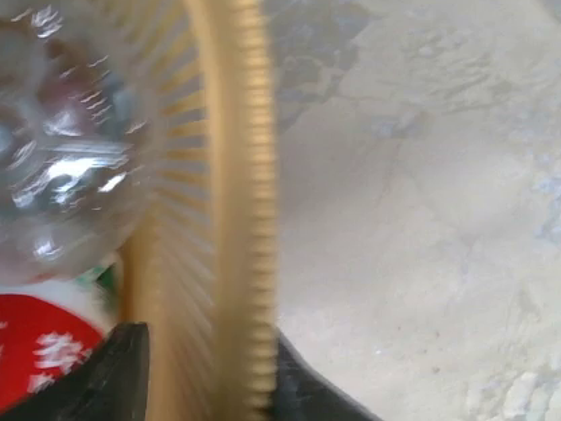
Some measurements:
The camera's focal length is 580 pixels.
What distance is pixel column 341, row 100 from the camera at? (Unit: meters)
Close to 0.415 meters.
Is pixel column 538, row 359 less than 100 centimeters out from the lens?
Yep
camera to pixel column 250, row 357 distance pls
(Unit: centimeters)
11.0 centimeters or so.
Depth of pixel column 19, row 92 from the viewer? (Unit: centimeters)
Close to 15.2 centimeters.
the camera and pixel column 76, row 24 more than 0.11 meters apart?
Yep
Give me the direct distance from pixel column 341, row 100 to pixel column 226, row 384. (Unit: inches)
The distance is about 12.9 inches.
